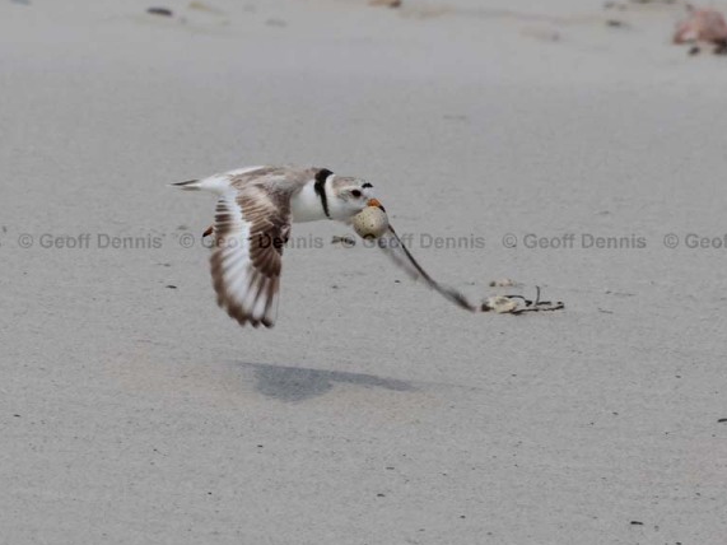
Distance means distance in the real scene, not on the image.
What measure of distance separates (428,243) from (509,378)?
1588mm

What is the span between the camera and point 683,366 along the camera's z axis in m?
6.16

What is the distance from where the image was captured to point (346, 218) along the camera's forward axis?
6072 mm

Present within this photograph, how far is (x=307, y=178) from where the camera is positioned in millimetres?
5990

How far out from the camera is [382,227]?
6102mm

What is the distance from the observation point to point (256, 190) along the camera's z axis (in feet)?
19.3

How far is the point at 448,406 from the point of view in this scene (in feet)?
18.4

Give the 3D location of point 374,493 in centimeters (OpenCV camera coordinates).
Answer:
(3, 64, 485)

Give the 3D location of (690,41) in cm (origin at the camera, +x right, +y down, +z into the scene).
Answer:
(236, -166, 1205)

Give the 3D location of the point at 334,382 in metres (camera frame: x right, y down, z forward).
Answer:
(-0.10, 0.38, 5.78)

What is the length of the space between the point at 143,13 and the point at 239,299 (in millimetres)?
6849

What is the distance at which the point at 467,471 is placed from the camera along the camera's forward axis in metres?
5.09

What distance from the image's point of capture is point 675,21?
42.6 ft

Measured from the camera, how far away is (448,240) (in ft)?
24.6

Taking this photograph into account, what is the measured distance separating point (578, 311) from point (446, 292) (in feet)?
2.46
